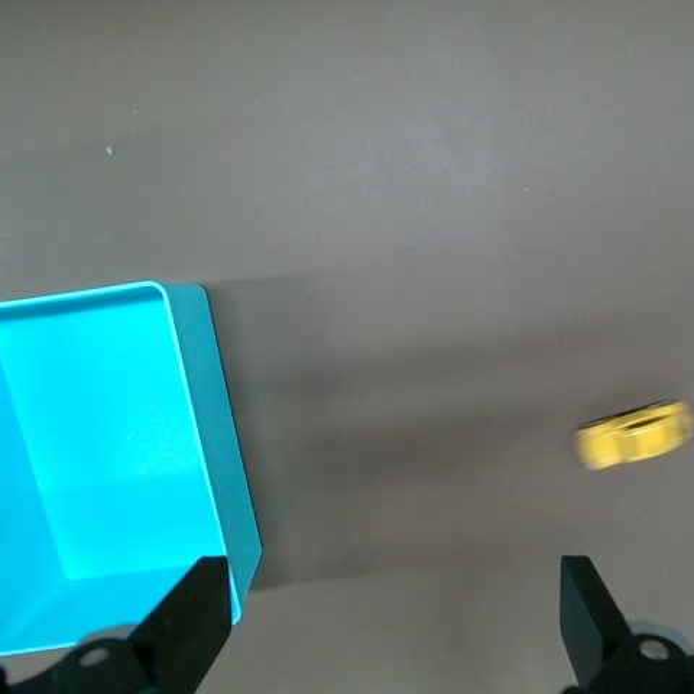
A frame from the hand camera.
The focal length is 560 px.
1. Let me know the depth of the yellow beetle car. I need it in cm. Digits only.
55
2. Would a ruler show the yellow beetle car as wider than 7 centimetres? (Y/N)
N
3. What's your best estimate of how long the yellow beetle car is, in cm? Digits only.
12
